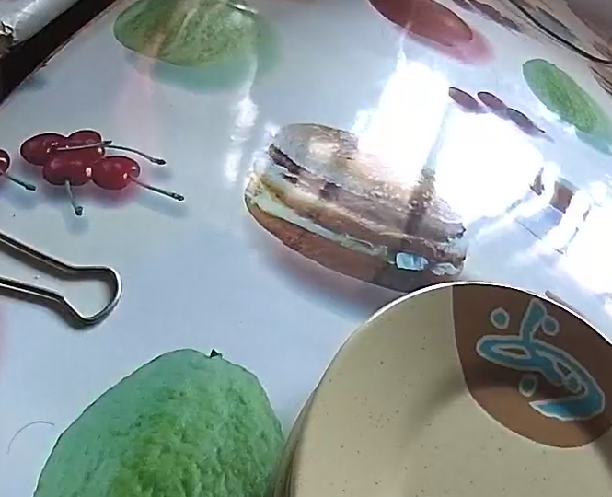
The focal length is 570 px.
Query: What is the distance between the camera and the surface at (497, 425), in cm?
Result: roughly 15.0 centimetres
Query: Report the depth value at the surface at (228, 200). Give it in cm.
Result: roughly 21.2 centimetres
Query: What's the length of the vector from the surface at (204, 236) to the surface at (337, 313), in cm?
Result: roughly 5.4 centimetres
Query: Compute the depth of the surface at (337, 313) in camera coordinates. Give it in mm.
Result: roughly 193 millimetres
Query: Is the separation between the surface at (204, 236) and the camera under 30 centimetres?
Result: yes
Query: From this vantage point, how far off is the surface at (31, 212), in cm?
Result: roughly 18.3 centimetres
